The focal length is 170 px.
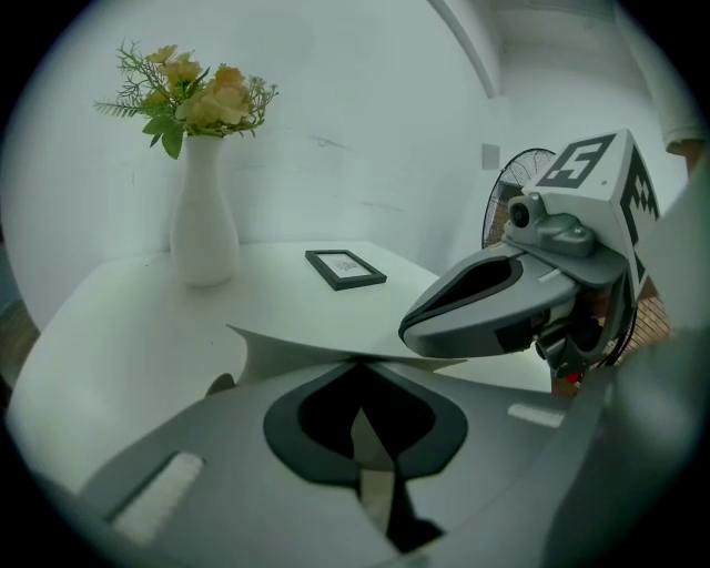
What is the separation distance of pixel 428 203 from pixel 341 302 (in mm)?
790

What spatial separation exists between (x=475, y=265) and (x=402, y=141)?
25.47 inches

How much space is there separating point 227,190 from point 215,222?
0.195 metres

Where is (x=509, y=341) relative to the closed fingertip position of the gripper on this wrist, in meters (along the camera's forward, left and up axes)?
(-0.045, -0.070, 0.023)

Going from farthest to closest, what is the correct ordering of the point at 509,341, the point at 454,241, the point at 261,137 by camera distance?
the point at 454,241 → the point at 261,137 → the point at 509,341

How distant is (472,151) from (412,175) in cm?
76.6

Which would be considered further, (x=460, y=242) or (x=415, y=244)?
(x=460, y=242)

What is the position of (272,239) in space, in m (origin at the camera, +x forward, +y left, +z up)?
(0.404, 0.222, 0.112)

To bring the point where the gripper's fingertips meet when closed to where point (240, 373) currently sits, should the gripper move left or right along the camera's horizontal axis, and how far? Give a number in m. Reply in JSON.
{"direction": "left", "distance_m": 0.106}

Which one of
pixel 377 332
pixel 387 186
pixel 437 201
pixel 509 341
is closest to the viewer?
pixel 509 341

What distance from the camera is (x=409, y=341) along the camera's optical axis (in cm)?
9.8

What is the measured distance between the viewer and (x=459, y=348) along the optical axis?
0.079 metres

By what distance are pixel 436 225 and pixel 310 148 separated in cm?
82.4

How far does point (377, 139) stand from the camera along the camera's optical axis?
446mm

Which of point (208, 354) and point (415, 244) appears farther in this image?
point (415, 244)

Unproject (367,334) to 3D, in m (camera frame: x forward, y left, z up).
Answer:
(0.193, -0.012, -0.063)

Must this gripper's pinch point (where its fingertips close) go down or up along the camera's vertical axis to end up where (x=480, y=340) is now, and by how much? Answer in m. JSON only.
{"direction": "up", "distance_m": 0.023}

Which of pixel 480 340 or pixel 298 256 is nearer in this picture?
pixel 480 340

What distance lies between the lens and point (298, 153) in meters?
0.343

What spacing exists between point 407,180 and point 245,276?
0.674 m

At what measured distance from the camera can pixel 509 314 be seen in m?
0.062

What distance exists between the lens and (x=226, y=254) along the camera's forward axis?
202 millimetres

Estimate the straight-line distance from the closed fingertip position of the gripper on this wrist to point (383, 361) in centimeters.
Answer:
1.5

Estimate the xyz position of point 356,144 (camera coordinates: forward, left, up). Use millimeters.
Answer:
(418, 2, 409)

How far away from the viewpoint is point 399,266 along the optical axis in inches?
17.08

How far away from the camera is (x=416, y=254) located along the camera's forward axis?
91.0 cm

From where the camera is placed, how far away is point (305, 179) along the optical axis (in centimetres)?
38.6
